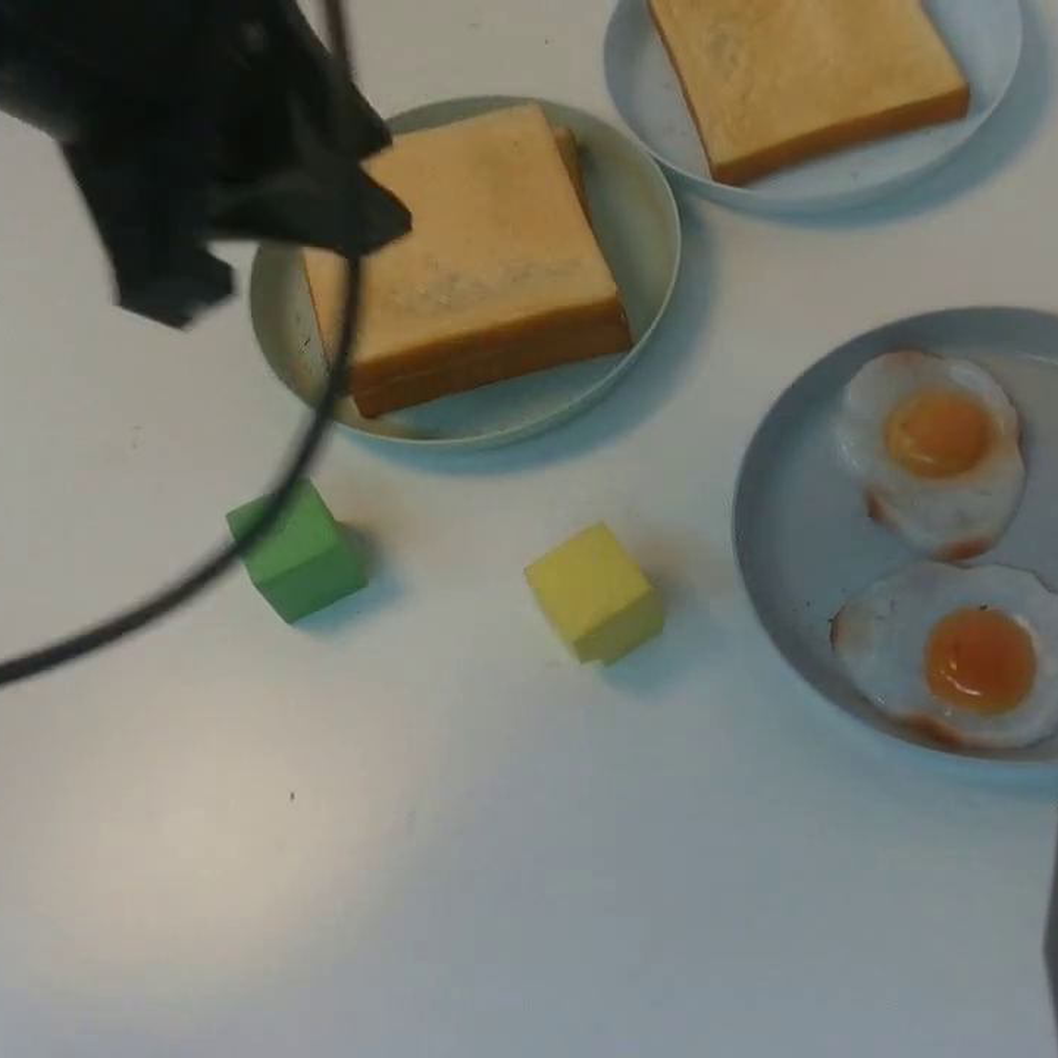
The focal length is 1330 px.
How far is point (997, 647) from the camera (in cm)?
46.5
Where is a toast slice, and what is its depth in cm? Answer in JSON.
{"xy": [494, 303], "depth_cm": 53.5}
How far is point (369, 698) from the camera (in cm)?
50.2
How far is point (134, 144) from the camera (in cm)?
31.2
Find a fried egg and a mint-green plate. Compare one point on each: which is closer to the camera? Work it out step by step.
Fried egg: pixel (964, 648), depth ≈ 46.7 cm
Mint-green plate: pixel (488, 416), depth ≈ 55.1 cm
Comparison: 46.7 < 55.1
Closer to the camera: fried egg
